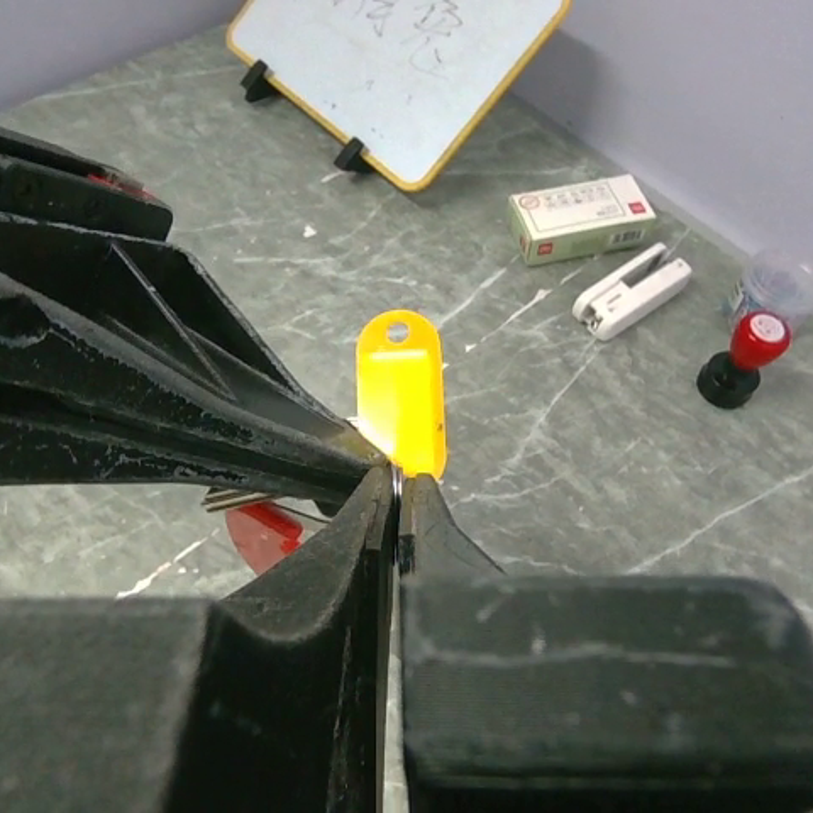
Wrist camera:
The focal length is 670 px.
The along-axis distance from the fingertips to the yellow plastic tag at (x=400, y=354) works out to 3.3 cm.
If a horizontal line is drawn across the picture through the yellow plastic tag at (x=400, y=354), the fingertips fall below it.
